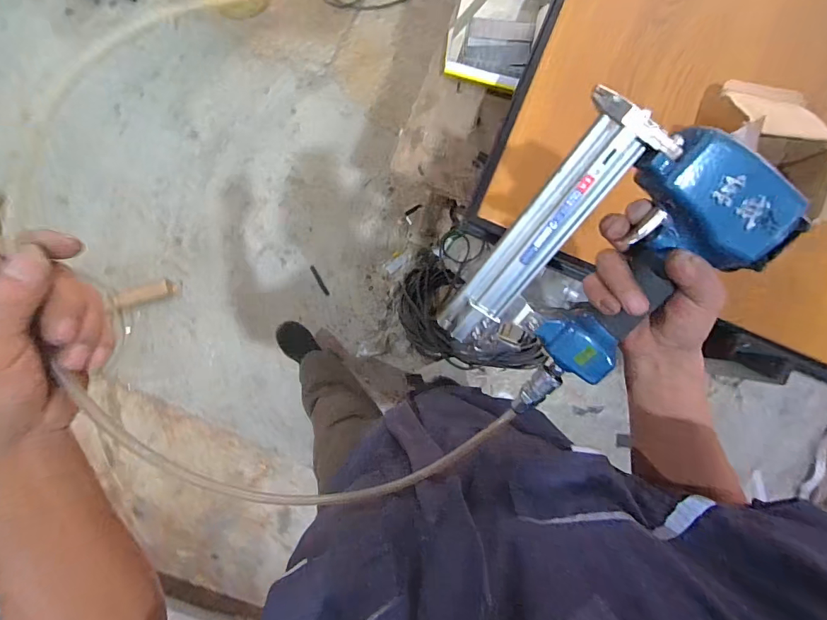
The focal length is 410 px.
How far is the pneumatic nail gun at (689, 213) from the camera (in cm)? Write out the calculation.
Opposite edges: (756, 151), (521, 402)
True size ≈ 27.9 cm
Size in the image = √((756 − 521)² + (402 − 151)²) = 344 px
Distance = focal length × true size / size in the image = 410 × 27.9 / 344 = 33.3 cm
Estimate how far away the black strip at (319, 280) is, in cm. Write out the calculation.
Opposite edges: (310, 265), (328, 296)
True size ≈ 12.9 cm
Size in the image = √((328 − 310)² + (296 − 265)²) = 36 px
Distance = focal length × true size / size in the image = 410 × 12.9 / 36 = 146.9 cm
